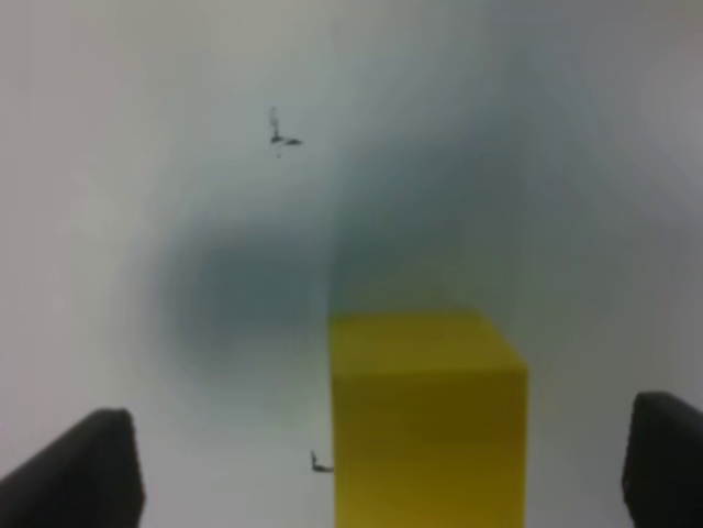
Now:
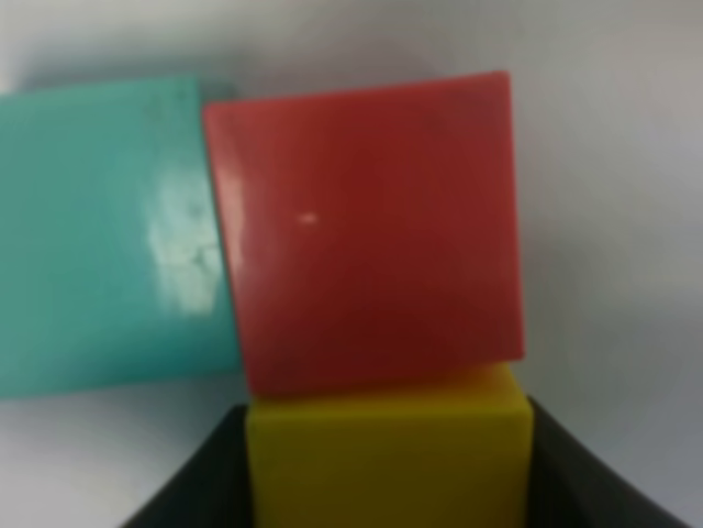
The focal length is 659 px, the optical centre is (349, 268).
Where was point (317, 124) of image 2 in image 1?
out of view
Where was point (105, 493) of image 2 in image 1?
out of view
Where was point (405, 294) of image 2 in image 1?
out of view
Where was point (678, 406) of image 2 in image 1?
out of view
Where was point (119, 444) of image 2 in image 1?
out of view
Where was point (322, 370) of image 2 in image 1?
out of view
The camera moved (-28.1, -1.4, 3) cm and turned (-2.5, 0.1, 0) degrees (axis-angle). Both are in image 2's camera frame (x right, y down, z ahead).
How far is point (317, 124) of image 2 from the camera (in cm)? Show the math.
Same point in image 1: out of view, so can't triangulate
Depth ≈ 9.1 cm
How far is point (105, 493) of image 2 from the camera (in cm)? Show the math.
Same point in image 1: out of view, so can't triangulate
Depth ≈ 13.7 cm
